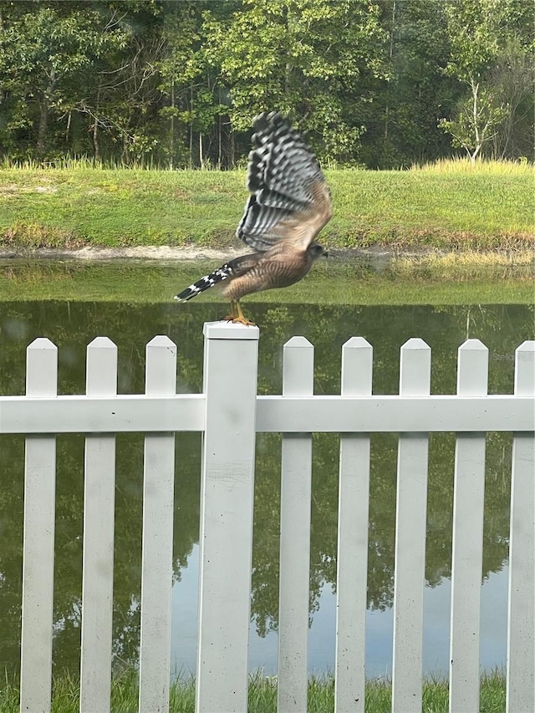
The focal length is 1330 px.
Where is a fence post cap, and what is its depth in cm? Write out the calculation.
Pixel: (230, 331)
Edges: (202, 329), (259, 333)
Size in pixels = √((259 - 202)² + (333 - 329)²) = 57 px
True size ≈ 14.0 cm
Distance = focal length · true size / size in pixels = 1330 · 14.0 / 57 = 326.7 cm
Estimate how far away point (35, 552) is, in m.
3.288
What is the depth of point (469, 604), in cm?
345.2
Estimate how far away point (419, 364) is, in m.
3.382
